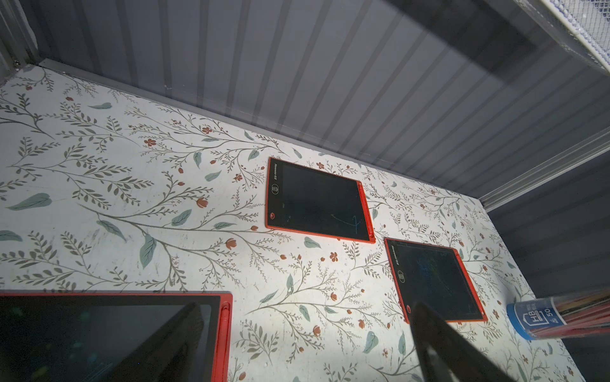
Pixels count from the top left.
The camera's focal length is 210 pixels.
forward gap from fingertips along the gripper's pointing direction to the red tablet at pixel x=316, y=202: 0.298 m
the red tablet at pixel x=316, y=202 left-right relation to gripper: Right
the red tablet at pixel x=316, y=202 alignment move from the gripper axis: 0.023 m right; 0.119 m down
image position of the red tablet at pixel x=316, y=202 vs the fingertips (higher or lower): Higher
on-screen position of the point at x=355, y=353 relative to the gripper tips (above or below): Below
